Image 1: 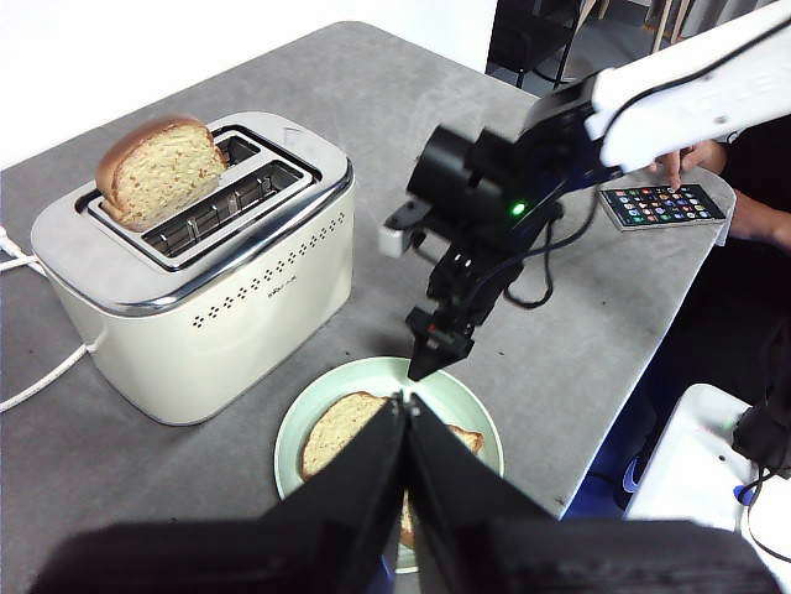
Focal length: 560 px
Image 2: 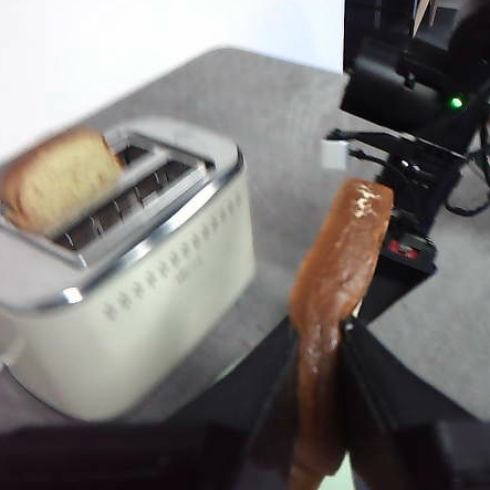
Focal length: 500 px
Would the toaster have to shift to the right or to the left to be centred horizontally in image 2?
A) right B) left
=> A) right
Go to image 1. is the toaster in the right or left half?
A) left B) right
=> A) left
